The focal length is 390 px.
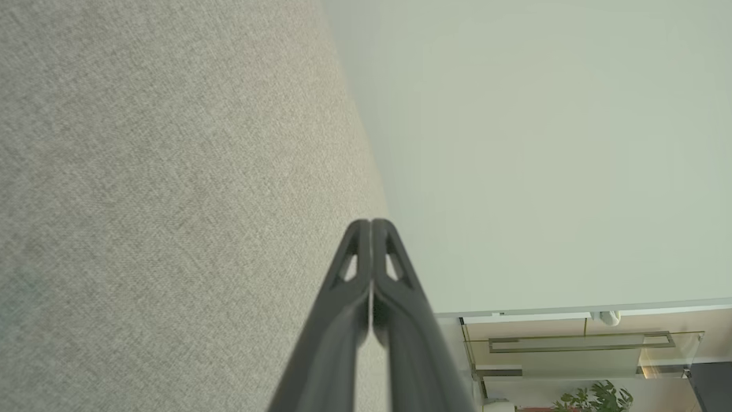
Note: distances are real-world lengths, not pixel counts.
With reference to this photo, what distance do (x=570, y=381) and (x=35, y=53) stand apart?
15.625 ft

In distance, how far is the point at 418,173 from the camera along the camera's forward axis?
83.5 cm

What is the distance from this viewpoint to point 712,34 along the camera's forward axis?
569mm

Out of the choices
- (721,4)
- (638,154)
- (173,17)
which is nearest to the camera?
(173,17)

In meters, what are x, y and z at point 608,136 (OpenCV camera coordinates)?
(0.446, -0.127, 0.707)

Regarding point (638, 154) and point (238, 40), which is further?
point (638, 154)

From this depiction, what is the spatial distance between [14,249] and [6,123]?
40 millimetres

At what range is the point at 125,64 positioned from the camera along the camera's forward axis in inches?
6.08

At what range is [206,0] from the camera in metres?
0.204

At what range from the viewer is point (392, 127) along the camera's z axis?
2.540 feet

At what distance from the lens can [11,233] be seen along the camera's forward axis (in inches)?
4.58

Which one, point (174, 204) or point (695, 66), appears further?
point (695, 66)

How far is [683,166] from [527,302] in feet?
1.548

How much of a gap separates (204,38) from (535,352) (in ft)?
14.041

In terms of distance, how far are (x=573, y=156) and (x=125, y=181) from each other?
30.67 inches

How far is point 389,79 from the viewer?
715mm

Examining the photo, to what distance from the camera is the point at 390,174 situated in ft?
2.768

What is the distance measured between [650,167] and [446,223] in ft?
1.341

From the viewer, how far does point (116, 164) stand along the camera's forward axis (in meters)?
0.148

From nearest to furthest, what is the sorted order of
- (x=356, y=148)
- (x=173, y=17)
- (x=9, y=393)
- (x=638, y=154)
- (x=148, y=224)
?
(x=9, y=393) → (x=148, y=224) → (x=173, y=17) → (x=356, y=148) → (x=638, y=154)

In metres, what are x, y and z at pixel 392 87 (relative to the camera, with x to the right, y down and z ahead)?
(0.050, -0.222, 0.724)

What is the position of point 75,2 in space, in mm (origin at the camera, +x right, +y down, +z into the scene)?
(-108, -76, 138)

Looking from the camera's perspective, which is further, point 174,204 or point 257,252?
point 257,252
